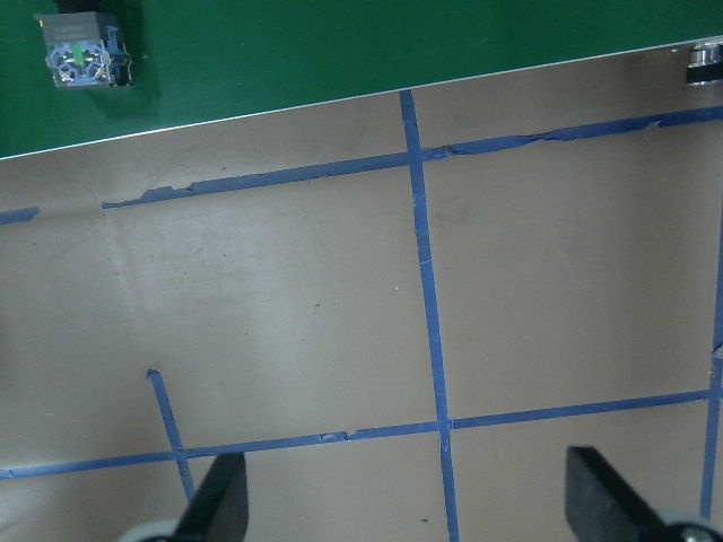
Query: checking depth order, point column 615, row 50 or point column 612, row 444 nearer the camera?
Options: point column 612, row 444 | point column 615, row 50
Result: point column 615, row 50
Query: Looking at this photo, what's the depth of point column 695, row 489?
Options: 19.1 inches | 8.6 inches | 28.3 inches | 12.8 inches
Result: 19.1 inches
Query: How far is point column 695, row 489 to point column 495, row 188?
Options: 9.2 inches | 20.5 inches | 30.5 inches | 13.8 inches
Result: 13.8 inches
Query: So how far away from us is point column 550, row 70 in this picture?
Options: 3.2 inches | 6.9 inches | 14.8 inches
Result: 14.8 inches
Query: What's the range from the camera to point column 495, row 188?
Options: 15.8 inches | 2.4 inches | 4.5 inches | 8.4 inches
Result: 15.8 inches
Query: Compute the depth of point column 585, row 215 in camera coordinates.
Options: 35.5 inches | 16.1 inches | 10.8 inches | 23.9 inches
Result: 16.1 inches
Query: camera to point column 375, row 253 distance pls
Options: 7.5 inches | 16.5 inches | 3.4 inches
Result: 16.5 inches
